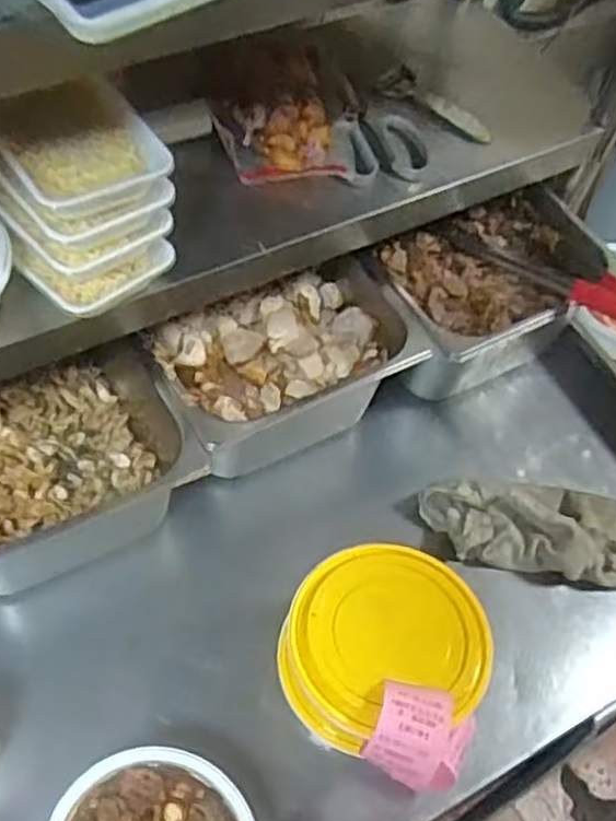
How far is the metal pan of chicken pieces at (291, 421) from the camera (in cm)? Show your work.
Edges: (194, 436), (400, 310)
Real size ~ 26.3 cm
Apparent size = sqrt((400 - 194)**2 + (436 - 310)**2) = 241 px
Focal length ~ 780 px
Distance = focal length * real size / apparent size = 780 * 26.3 / 241 = 85.1 cm
